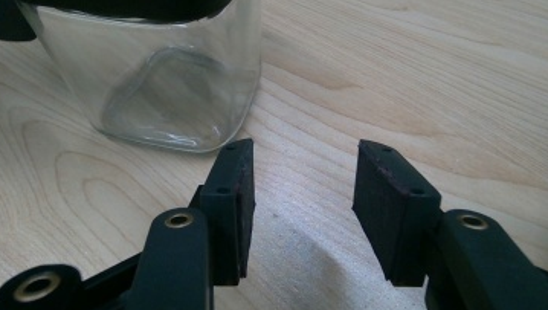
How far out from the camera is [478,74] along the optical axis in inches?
7.44

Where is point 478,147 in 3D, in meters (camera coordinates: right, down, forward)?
(0.097, -0.004, 0.156)

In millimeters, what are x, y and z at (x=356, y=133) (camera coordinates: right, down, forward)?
(40, -10, 159)

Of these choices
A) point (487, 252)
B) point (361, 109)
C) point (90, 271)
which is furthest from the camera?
point (361, 109)

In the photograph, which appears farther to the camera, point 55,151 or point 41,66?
point 41,66

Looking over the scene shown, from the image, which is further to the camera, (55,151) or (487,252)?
(55,151)

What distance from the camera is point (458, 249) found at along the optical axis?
6.2 centimetres

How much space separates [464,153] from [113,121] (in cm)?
16.7

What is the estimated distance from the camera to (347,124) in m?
0.163

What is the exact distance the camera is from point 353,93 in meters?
0.177

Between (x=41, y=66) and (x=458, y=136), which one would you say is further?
(x=41, y=66)

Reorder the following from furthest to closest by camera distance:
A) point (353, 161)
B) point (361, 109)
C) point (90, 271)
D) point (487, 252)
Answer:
point (361, 109) > point (353, 161) > point (90, 271) > point (487, 252)

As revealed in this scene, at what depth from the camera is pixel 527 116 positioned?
6.63 inches

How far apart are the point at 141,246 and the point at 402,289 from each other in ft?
0.312

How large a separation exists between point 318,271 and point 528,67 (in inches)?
7.14

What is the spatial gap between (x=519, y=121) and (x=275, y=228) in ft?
0.454

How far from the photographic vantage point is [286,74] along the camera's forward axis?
185mm

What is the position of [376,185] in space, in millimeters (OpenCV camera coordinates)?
(28, 8, 89)

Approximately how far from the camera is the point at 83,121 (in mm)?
161

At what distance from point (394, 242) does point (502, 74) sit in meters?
0.167

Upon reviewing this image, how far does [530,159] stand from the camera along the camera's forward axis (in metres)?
0.151

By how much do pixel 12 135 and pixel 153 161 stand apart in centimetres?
6.9

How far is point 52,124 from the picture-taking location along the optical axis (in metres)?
0.159
